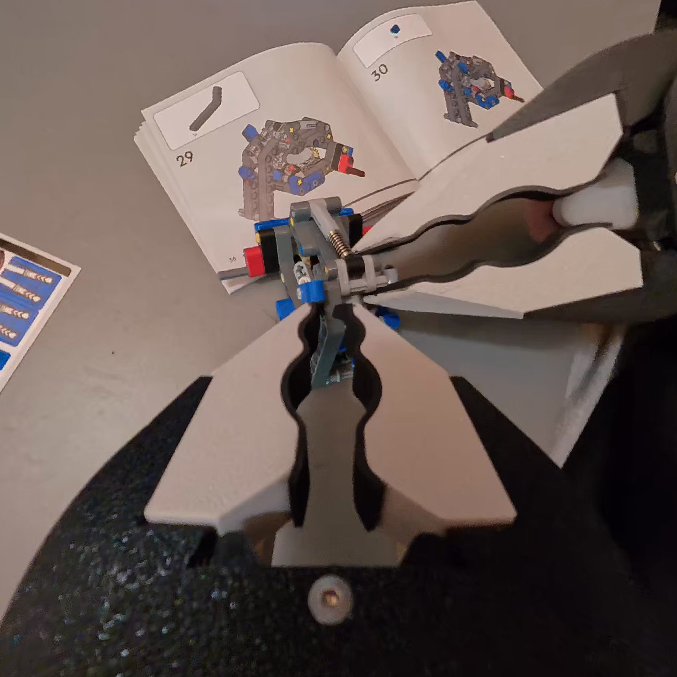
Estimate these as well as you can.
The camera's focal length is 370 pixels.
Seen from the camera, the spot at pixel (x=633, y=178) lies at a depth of 141 millimeters.
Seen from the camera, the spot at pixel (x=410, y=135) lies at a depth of 227 millimeters.
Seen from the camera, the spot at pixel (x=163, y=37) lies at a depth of 222 millimeters.
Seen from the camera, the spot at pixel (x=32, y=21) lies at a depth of 208 millimeters.
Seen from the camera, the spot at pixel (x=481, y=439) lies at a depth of 79 millimeters.
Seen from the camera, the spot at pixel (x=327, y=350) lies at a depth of 165 millimeters.
